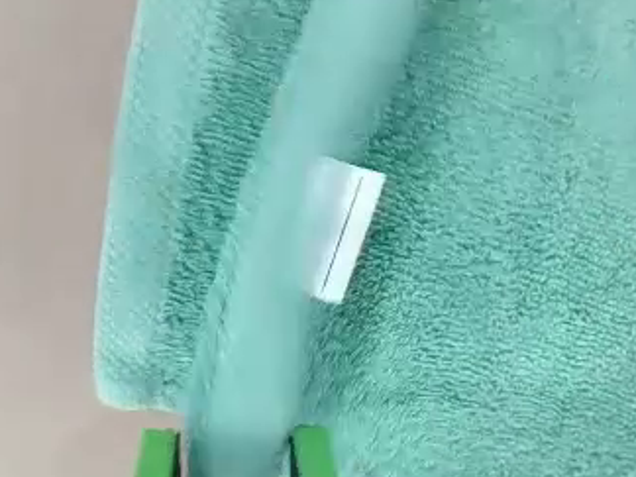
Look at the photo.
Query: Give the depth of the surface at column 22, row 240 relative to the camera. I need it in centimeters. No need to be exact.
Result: 17
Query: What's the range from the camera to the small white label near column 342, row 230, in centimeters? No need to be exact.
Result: 15
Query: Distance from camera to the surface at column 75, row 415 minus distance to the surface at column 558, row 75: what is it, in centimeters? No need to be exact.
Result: 4
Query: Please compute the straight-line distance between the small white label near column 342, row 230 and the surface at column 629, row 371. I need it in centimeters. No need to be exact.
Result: 8
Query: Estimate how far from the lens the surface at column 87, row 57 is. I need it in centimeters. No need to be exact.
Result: 15
